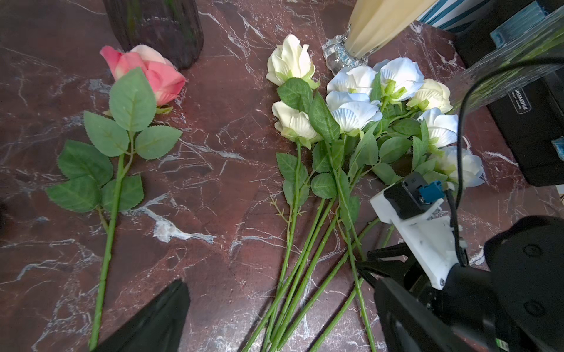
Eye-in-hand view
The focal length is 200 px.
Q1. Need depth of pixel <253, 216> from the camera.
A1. Close to 259 millimetres.

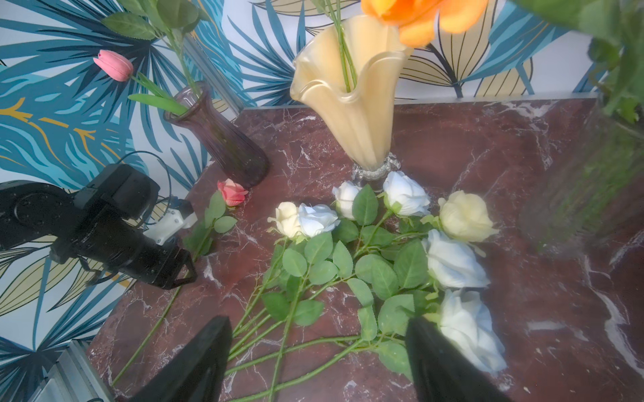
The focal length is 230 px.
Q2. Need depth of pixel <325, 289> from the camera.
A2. Close to 372 millimetres.

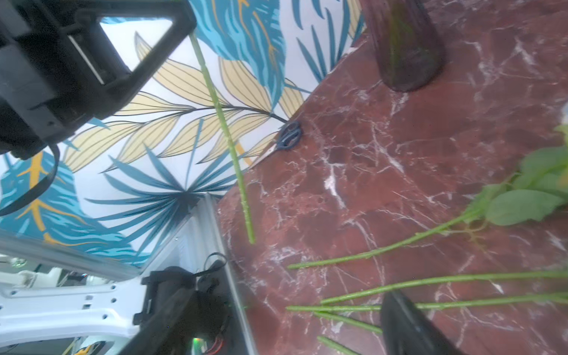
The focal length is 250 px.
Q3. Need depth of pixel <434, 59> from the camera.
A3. Close to 385 millimetres.

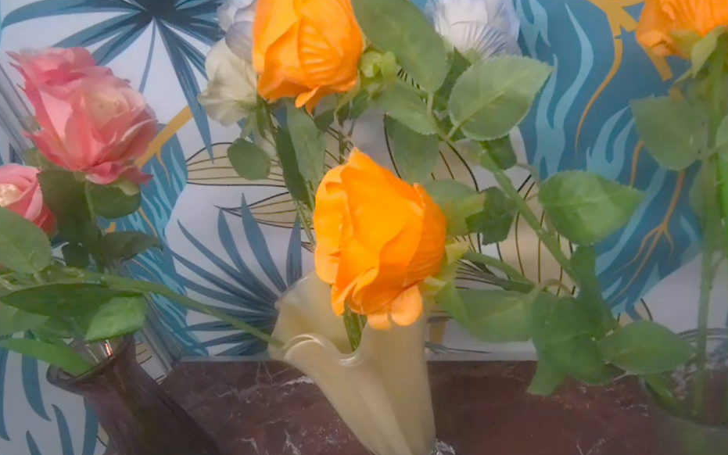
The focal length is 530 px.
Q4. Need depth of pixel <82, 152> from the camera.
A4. Close to 350 millimetres.

